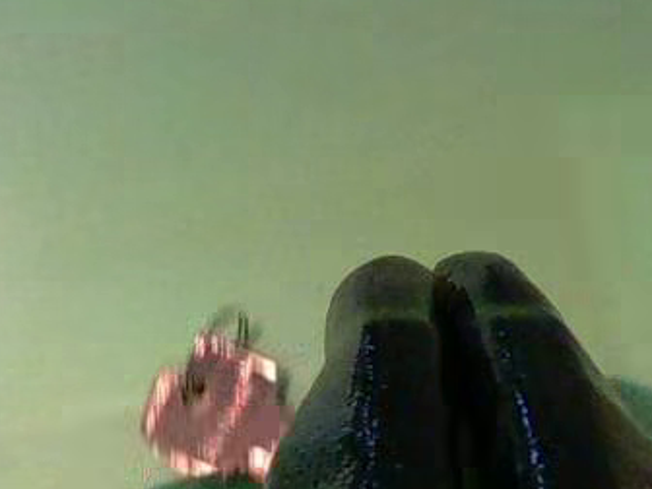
depth from camera for the point at (517, 49)
[centimetres] Answer: 20.3 cm
depth of the point at (255, 472)
[centimetres] Answer: 13.9 cm
How far into the scene is the point at (480, 212), counting from the camera? [centimetres] Answer: 17.3 cm
What is the distance between the point at (70, 129) and the point at (24, 41), measured point to point? [centimetres] Answer: 3.5 cm
